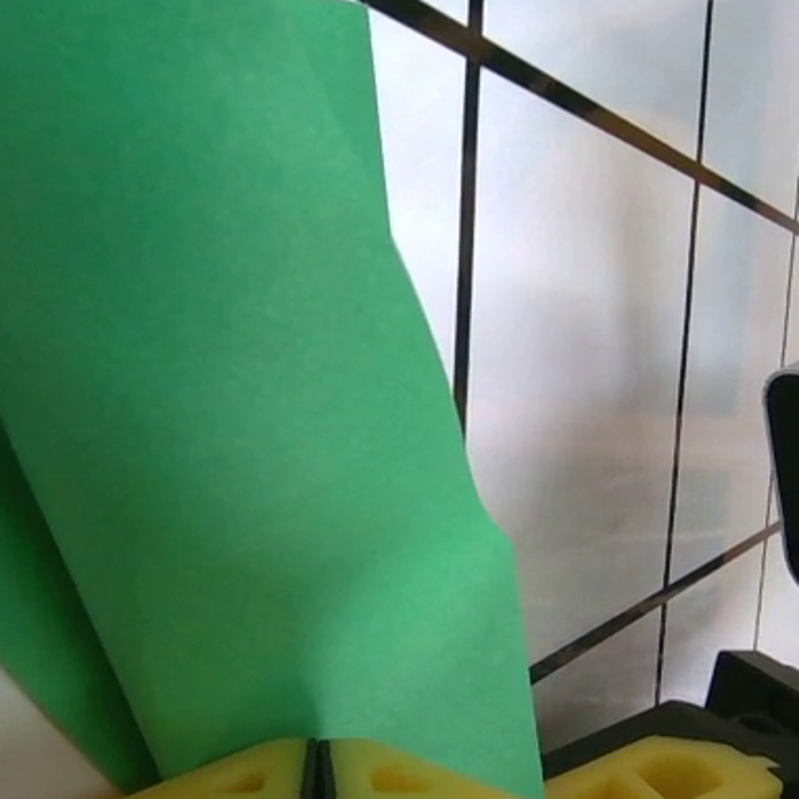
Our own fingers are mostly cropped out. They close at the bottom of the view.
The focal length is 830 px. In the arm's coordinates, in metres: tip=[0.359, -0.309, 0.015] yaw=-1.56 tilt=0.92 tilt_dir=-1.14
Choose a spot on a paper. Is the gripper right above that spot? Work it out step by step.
Paper: pixel (186, 386)
Where the gripper would land: (274, 756)
Gap right in the picture ≈ -0.020 m
Gap up in the picture ≈ 0.044 m
Picture right, in the arm's axes = (cos(yaw), sin(yaw)) = (cos(-1.56), sin(-1.56)) = (0.011, -1.000)
Picture up, in the arm's axes = (-sin(yaw), cos(yaw)) = (1.000, 0.011)
Move = gap right × picture right + gap up × picture up = -0.020 × (0.011, -1.000) + 0.044 × (1.000, 0.011) = (0.044, 0.020) m
Goal = tip + move = (0.359, -0.309) + (0.044, 0.020) = (0.403, -0.289) m
Length of the move = √(0.044² + 0.020²) = 0.048 m
Lined up (within 0.02 m)? 0.048 ≥ 0.02, so no
